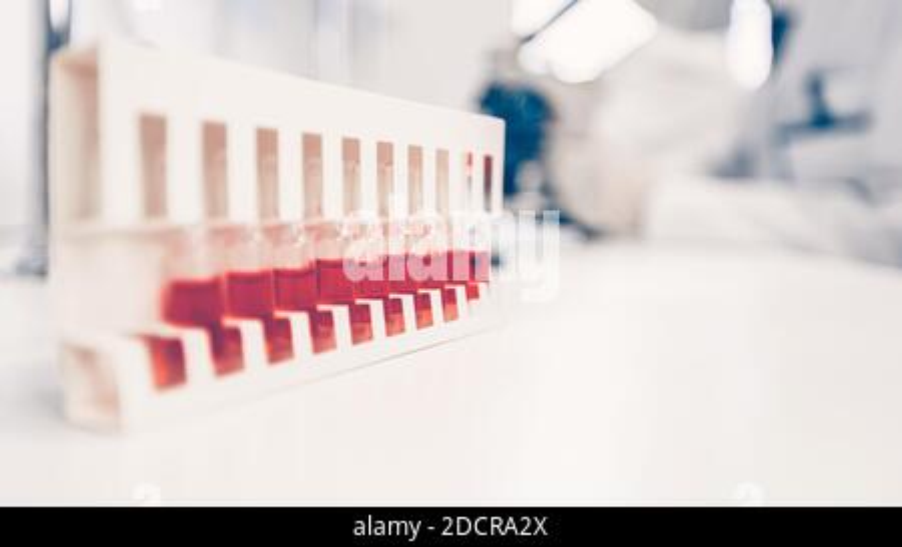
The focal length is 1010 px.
How far off is the test tube rack at (219, 217) from whoever took this picture?
Approximately 13.0 inches.
